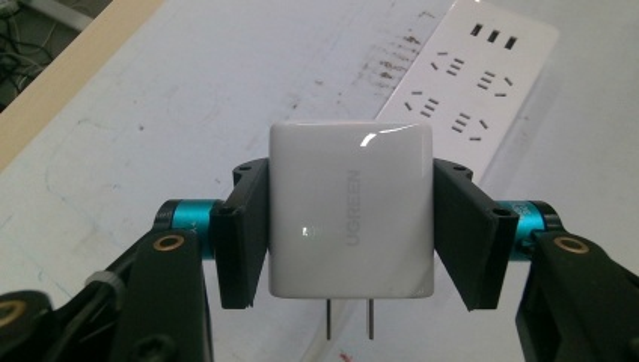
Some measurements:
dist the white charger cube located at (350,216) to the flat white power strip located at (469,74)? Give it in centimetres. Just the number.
21.2
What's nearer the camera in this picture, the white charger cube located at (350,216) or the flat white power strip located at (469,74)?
white charger cube
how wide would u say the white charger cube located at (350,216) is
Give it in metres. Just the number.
0.046
